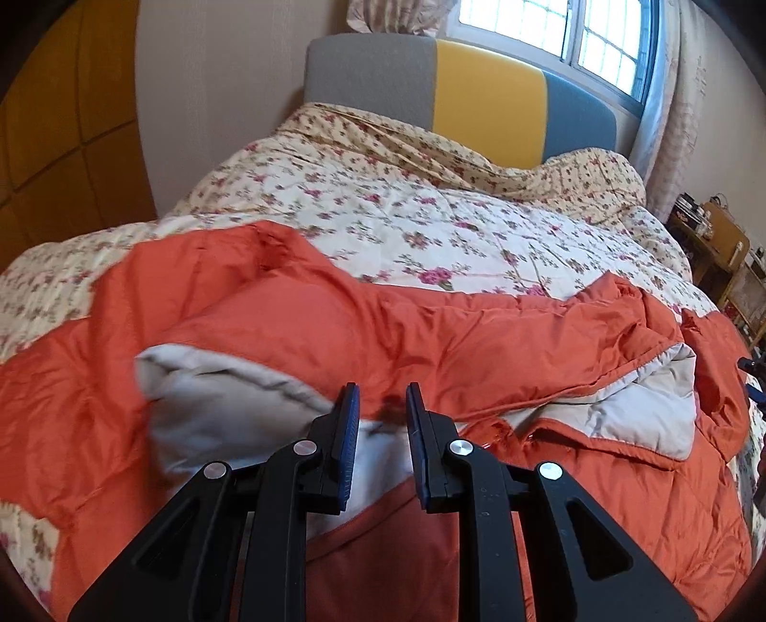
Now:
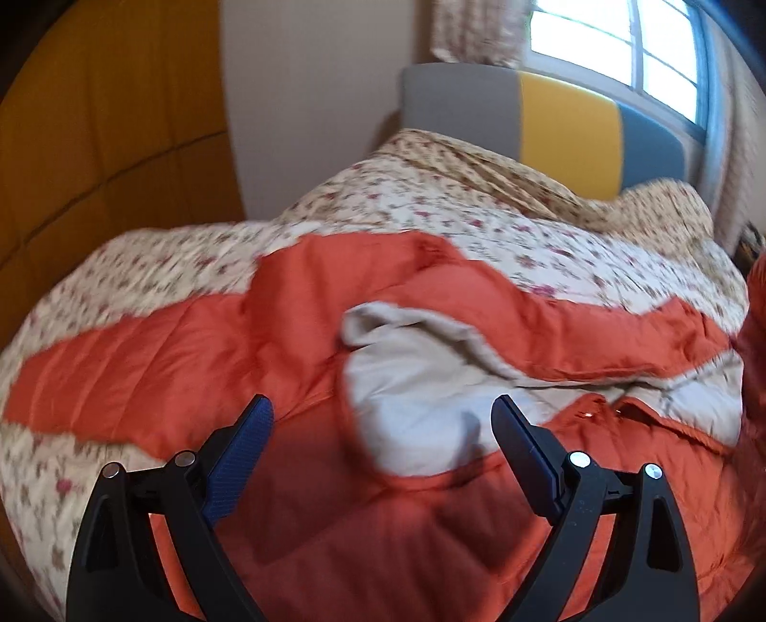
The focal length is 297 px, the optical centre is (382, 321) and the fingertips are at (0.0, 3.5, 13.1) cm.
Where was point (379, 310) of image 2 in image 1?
[172, 356]
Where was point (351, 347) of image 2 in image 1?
[149, 400]
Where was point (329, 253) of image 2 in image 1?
[150, 265]
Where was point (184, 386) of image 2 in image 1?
[38, 441]
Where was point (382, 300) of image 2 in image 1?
[174, 342]
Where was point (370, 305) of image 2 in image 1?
[160, 351]
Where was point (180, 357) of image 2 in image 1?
[37, 405]
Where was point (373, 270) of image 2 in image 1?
[197, 283]
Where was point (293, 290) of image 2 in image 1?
[112, 320]
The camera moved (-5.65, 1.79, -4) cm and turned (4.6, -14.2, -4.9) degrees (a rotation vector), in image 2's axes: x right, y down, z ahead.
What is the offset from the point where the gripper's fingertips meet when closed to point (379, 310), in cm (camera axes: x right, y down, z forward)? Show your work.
Same point in image 1: (172, 356)
Lens distortion: too large to triangulate
Depth ≈ 14.4 cm
Right of the camera = (x - centre x) * depth / focal length = (379 - 382) * 14.4 / 297 = -0.1 cm
Down from the camera = (y - centre y) * depth / focal length = (310 - 321) * 14.4 / 297 = -0.5 cm
From the fingertips = (right, down, depth) - fingertips = (-0.1, -0.5, 14.4) - (0.0, 3.5, 13.1) = (-0.1, -4.0, 1.3) cm
Would closing now pinch that exact spot? no
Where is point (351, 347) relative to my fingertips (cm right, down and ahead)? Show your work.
Same point in image 1: (149, 400)
Lens distortion: too large to triangulate
Depth ≈ 15.0 cm
Right of the camera = (x - centre x) * depth / focal length = (351 - 382) * 15.0 / 297 = -1.6 cm
Down from the camera = (y - centre y) * depth / focal length = (347 - 321) * 15.0 / 297 = 1.3 cm
From the fingertips = (right, down, depth) - fingertips = (-1.6, 1.3, 15.0) - (0.0, 3.5, 13.1) = (-1.6, -2.2, 1.9) cm
Would closing now pinch that exact spot? no
